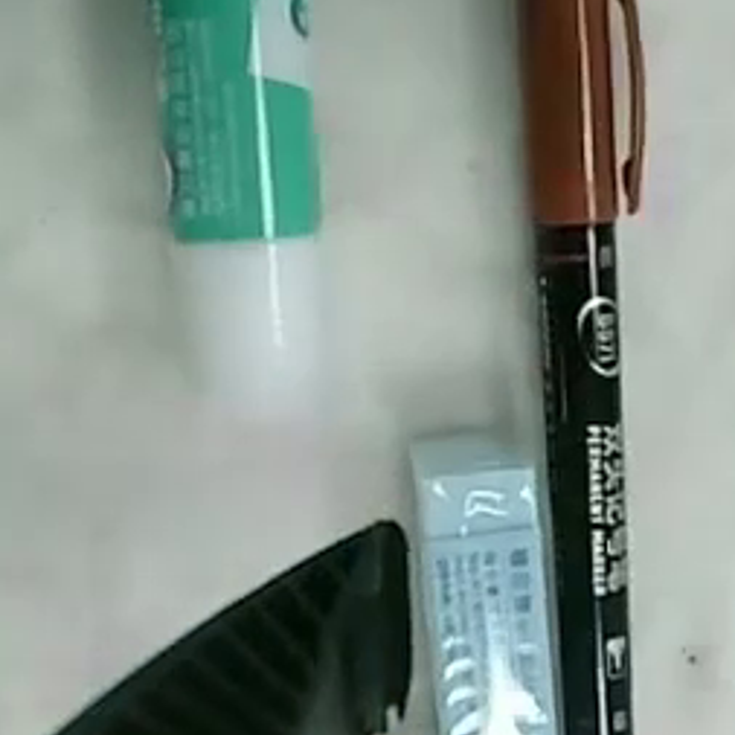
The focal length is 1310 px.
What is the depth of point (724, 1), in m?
0.18
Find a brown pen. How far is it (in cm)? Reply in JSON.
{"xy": [585, 367], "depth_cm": 17.8}
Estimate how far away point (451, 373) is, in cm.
18.5
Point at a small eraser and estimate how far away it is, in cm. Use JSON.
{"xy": [480, 669], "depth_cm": 17.7}
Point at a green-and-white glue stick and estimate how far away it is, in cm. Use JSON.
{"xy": [222, 106], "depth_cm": 16.0}
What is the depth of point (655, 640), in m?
0.20
